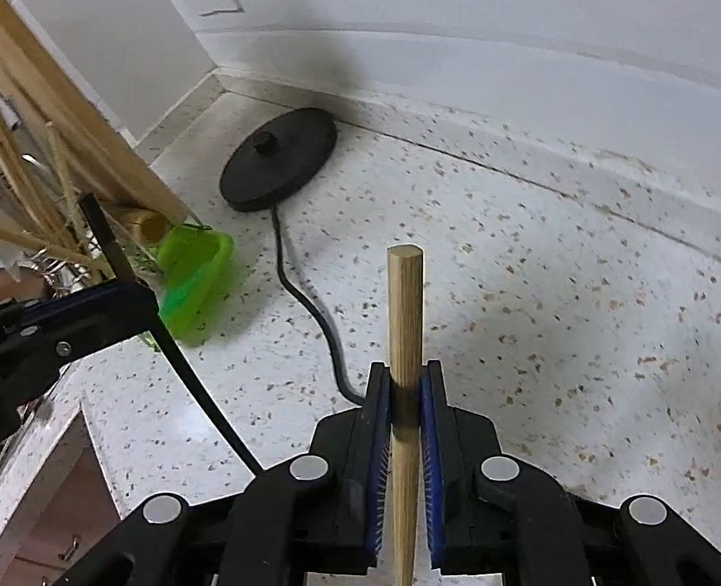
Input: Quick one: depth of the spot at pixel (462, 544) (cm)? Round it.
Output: It's 7 cm away.
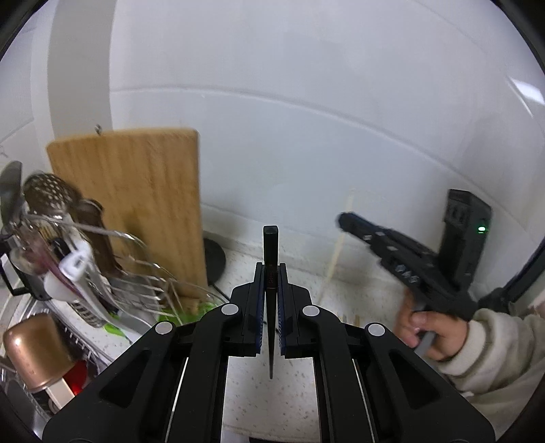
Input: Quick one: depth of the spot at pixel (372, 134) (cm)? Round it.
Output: It's 34 cm away.
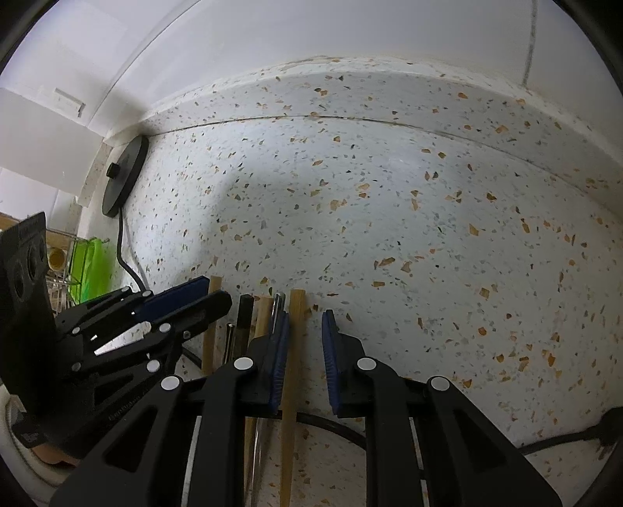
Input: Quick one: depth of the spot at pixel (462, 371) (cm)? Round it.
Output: It's 10 cm away.
